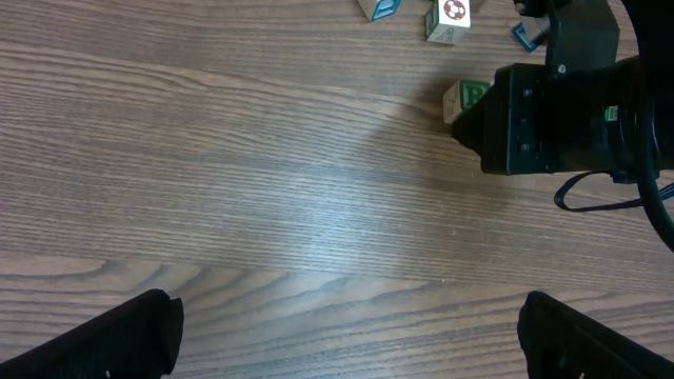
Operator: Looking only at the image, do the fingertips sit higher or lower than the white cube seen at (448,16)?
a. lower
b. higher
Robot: a
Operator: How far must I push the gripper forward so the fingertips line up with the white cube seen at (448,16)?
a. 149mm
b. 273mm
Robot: b
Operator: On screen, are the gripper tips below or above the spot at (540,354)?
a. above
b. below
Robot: a
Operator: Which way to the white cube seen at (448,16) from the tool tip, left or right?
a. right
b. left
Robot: a
